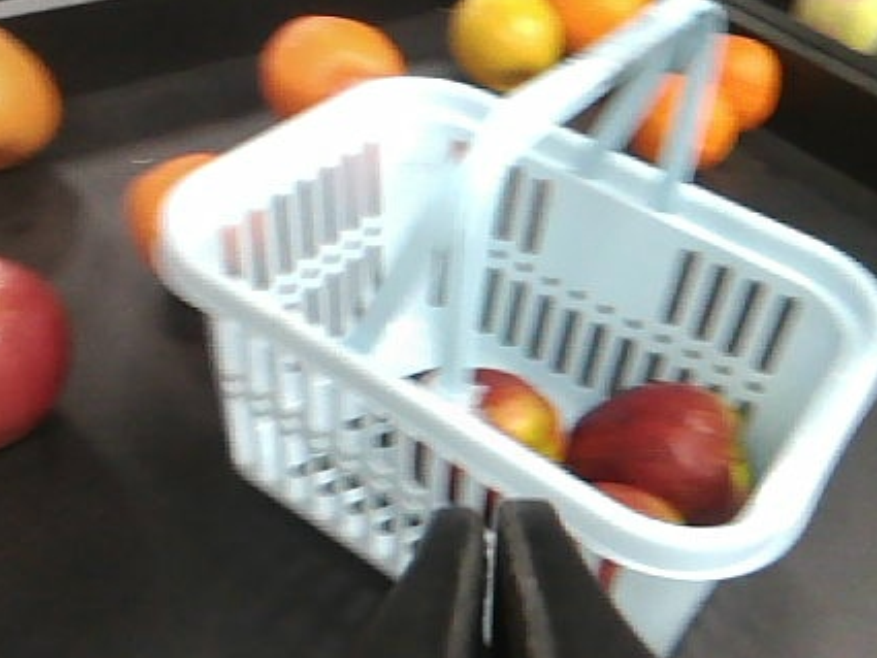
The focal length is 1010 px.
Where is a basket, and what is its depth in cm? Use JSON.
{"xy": [508, 277], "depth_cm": 52.0}
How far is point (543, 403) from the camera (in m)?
0.441
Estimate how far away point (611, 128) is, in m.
0.447
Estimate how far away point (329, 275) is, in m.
0.497
